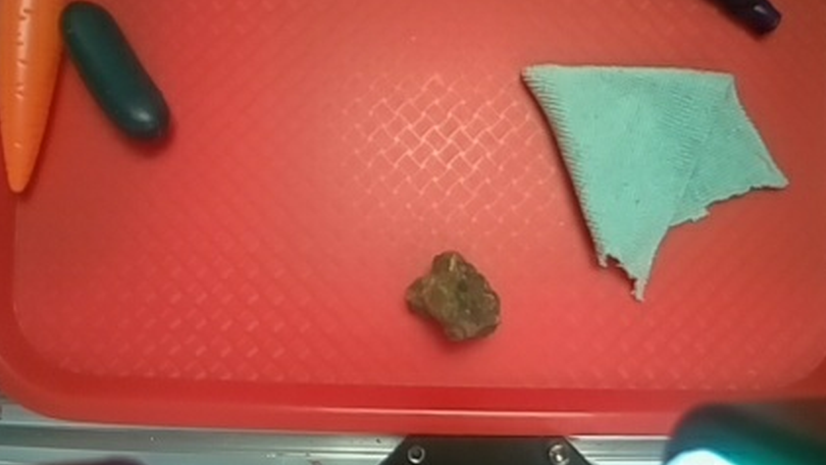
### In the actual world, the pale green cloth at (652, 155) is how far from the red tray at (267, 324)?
183mm

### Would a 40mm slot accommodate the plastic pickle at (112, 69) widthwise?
Yes

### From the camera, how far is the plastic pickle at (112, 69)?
265mm

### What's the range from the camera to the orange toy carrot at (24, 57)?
265mm

